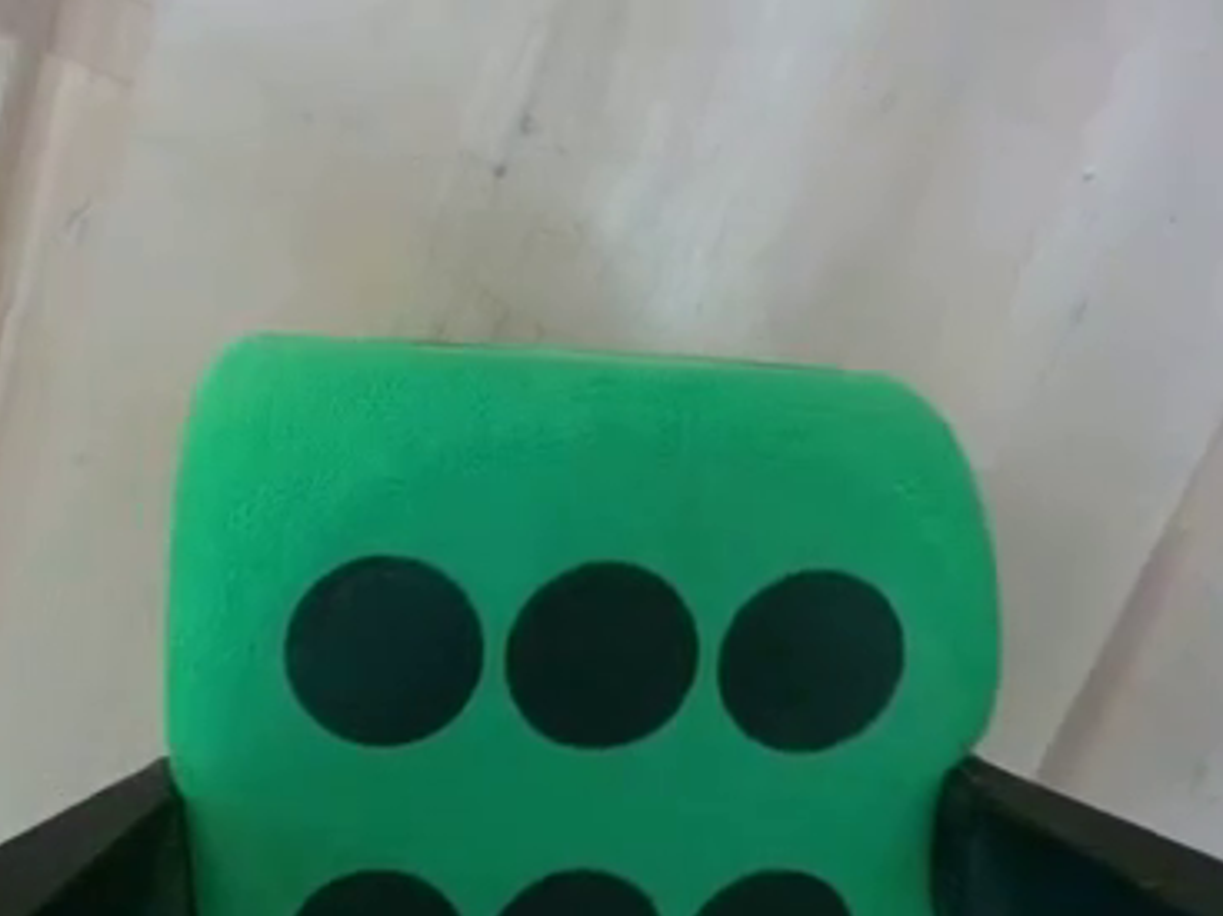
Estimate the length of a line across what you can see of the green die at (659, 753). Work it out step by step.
True size ≈ 6.9 cm
Edges: (170, 730), (948, 767)
Apparent size = √((948 − 170)² + (767 − 730)²) = 779 px
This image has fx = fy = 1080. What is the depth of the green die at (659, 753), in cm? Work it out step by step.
Depth = focal length × true size ÷ apparent size = 1080 × 6.9 ÷ 779 = 9.6 cm
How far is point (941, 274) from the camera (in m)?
0.162
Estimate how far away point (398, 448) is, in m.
0.089
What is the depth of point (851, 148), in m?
0.157
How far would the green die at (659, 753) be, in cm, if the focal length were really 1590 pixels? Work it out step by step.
Depth = focal length × true size ÷ apparent size = 1590 × 6.9 ÷ 779 = 14.1 cm
